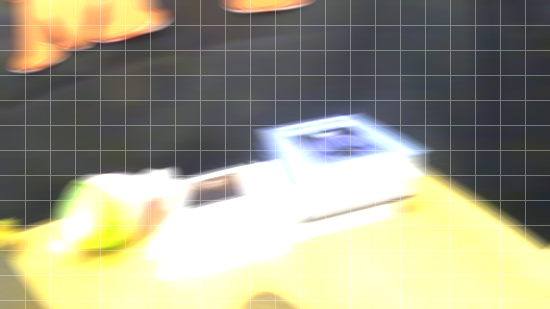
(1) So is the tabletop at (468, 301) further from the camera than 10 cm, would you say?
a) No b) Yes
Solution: b
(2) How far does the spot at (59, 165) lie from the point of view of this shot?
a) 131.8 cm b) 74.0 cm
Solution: b
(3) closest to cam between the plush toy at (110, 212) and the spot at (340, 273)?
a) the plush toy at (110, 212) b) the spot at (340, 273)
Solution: b
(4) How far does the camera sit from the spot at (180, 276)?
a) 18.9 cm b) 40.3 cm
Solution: b
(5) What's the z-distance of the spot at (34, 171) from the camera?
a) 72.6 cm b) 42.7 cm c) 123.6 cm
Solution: a
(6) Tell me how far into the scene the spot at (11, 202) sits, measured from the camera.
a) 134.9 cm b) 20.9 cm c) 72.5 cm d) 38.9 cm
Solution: c
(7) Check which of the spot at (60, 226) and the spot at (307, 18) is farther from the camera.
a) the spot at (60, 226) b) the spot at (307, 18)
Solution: b
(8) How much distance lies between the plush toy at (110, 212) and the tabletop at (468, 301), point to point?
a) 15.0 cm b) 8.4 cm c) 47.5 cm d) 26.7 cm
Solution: c
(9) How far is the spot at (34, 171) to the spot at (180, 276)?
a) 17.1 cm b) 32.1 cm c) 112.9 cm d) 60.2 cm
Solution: d
